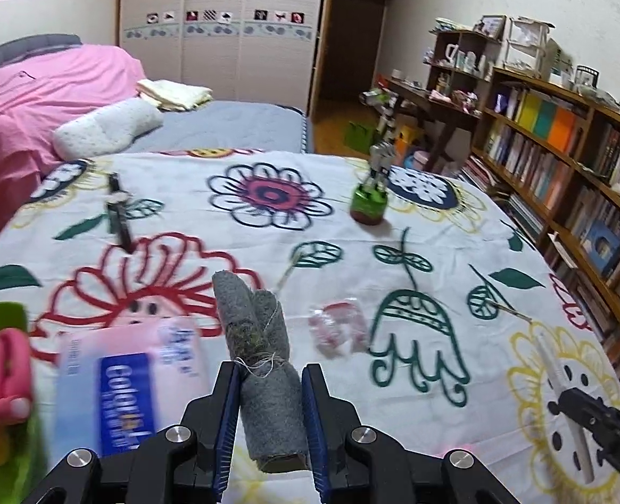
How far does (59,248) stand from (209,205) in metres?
0.176

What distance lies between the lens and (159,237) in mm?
303

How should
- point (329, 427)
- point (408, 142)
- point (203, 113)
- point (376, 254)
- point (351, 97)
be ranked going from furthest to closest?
point (351, 97) > point (408, 142) > point (203, 113) > point (376, 254) > point (329, 427)

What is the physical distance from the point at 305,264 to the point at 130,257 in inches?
6.55

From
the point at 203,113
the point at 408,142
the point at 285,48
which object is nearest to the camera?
the point at 203,113

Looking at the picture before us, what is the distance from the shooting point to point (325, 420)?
0.265 ft

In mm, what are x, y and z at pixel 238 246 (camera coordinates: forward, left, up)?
(312, 69, 6)

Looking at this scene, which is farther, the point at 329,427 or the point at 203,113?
the point at 203,113

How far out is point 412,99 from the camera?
193.6 cm

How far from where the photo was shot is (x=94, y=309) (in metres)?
0.221

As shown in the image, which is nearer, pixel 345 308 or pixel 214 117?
pixel 345 308

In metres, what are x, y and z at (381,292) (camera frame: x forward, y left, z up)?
(0.299, -0.067, -0.037)

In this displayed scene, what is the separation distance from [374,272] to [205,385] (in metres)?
0.209

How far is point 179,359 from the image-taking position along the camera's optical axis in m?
0.156

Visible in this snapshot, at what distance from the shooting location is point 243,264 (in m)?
0.293

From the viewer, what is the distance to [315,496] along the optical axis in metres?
0.152

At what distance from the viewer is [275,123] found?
6.292ft

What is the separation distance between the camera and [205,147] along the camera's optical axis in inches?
56.74

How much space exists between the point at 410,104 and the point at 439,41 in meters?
0.702

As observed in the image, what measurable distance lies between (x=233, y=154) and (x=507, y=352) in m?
0.450

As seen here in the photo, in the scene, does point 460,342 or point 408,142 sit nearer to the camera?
point 460,342

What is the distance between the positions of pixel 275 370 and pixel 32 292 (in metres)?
0.259

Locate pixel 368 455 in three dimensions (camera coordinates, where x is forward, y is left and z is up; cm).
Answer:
(6.6, -1.5, -4.7)
